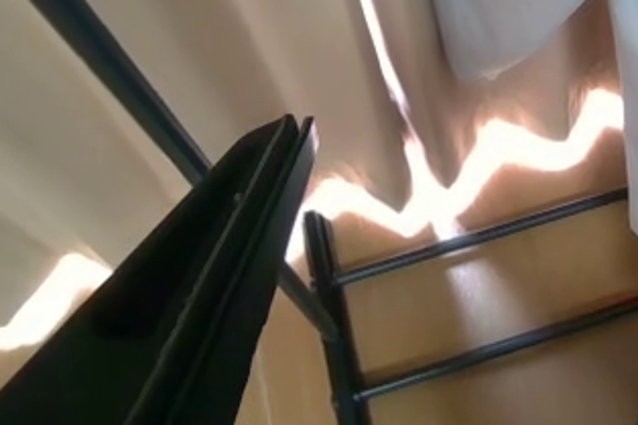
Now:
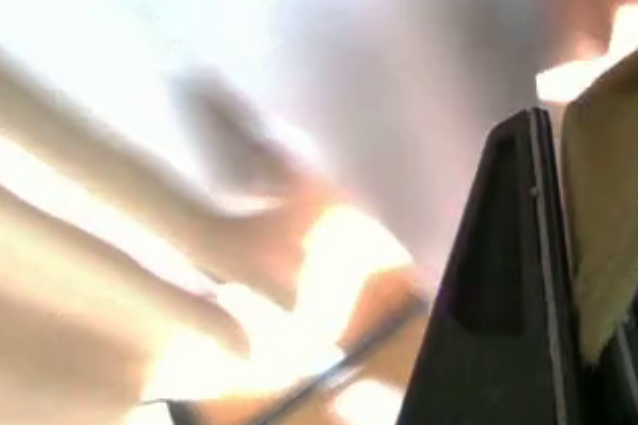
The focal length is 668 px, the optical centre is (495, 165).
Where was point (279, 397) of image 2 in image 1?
[407, 243]
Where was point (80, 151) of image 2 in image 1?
out of view
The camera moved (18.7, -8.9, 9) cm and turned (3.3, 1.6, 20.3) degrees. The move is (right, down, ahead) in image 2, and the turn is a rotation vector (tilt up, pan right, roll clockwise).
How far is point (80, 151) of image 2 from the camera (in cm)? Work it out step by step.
Same point in image 1: out of view, so can't triangulate
Depth ≈ 53.7 cm
